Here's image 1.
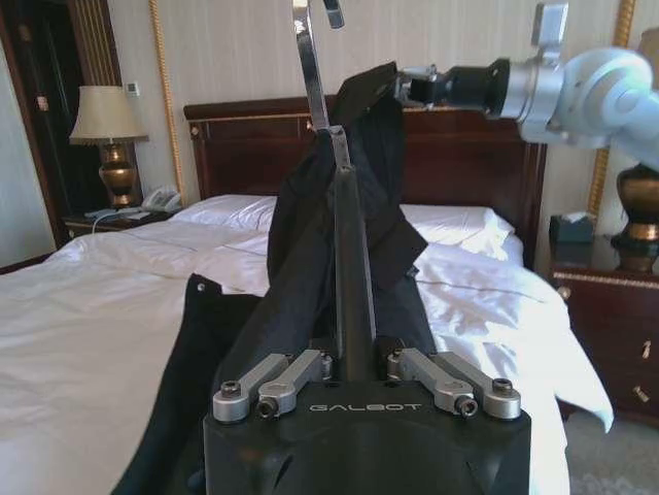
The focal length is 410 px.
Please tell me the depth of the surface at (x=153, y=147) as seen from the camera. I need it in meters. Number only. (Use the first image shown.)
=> 2.70
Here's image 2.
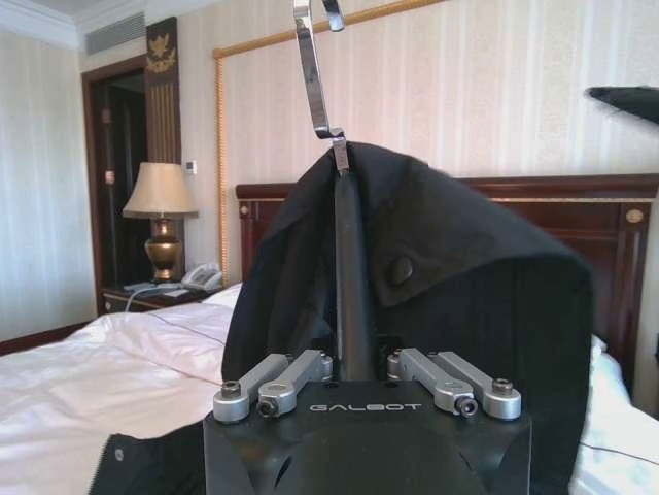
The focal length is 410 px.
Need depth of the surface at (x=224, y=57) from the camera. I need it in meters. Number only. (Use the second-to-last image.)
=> 2.28
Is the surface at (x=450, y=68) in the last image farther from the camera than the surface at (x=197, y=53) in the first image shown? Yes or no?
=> no
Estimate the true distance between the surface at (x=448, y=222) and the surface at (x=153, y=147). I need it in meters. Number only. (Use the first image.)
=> 2.06
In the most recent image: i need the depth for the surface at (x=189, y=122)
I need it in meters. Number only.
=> 2.65
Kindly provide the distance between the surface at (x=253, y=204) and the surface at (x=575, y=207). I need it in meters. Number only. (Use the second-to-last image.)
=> 1.52
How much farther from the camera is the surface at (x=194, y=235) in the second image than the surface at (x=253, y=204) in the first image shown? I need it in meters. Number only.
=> 0.59
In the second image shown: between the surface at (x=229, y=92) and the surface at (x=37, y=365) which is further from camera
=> surface at (x=229, y=92)
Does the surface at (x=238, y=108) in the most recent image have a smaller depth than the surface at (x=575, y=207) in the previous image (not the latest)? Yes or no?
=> no
